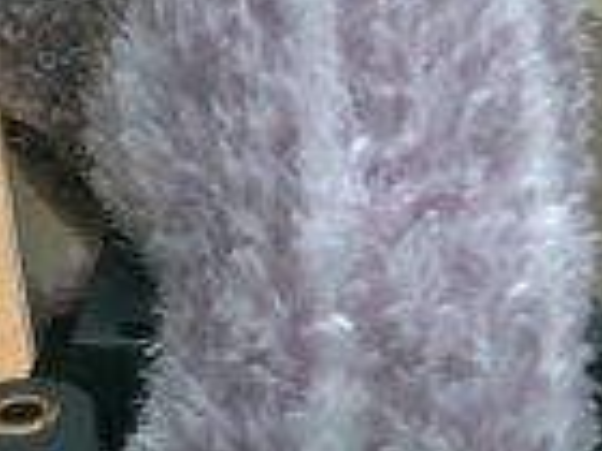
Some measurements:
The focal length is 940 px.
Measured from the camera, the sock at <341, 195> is 2.8 in away.
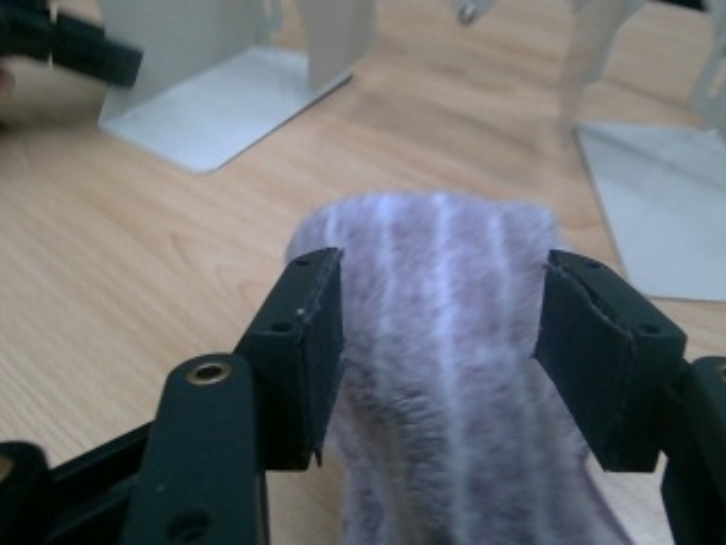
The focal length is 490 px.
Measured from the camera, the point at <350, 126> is 11.4 in away.
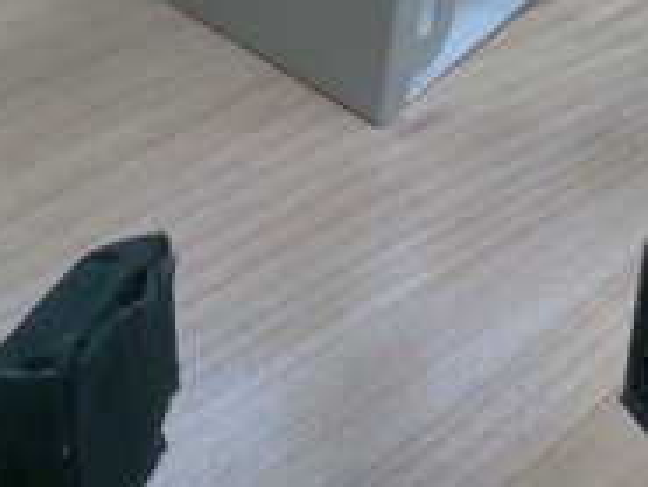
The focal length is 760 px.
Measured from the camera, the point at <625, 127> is 7.8 in away.
